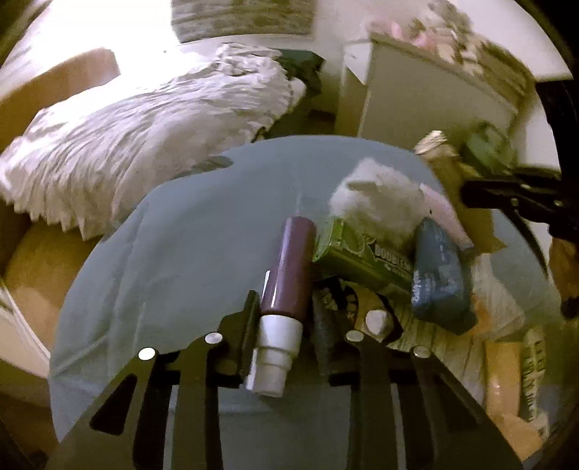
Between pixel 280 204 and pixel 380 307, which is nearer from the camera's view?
pixel 380 307

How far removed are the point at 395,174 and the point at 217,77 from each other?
138.0 centimetres

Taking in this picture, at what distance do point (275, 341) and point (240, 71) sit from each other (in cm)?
138.5

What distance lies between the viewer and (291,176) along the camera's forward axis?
8.18 inches

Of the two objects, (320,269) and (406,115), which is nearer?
(320,269)

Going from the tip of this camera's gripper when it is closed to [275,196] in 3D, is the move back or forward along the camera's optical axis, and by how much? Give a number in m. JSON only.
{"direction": "forward", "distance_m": 0.058}

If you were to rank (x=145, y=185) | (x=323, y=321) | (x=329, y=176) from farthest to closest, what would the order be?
(x=145, y=185) → (x=329, y=176) → (x=323, y=321)

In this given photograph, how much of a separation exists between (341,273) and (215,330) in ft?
0.261

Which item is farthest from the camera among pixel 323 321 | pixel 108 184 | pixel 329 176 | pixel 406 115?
pixel 406 115

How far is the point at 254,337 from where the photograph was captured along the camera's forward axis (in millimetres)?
94

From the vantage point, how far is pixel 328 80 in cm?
137.0

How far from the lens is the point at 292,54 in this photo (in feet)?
3.635

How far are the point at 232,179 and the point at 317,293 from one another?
0.134 metres

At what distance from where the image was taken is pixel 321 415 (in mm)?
92

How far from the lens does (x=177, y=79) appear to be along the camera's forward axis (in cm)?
104.9

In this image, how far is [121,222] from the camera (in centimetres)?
15.1

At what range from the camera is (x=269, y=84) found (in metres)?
0.707

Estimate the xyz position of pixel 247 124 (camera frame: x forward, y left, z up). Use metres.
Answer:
(0.517, 0.099, 0.305)

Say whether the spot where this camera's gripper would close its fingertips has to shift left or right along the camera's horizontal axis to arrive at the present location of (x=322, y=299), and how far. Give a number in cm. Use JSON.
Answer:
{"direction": "right", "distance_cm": 1.9}

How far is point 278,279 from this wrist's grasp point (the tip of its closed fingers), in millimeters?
23

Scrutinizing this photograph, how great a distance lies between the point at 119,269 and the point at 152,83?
1.708 metres

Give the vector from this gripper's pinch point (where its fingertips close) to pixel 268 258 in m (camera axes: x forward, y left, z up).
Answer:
(0.020, 0.011, 0.024)

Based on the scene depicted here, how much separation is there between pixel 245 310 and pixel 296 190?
12.6 centimetres

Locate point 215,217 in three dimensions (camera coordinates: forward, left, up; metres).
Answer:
(0.168, 0.054, 0.019)

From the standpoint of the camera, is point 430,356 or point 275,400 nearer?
point 430,356

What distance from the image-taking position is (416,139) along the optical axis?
22.92 inches

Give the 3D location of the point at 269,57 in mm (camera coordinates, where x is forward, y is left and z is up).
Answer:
(1023, 98, 1137)
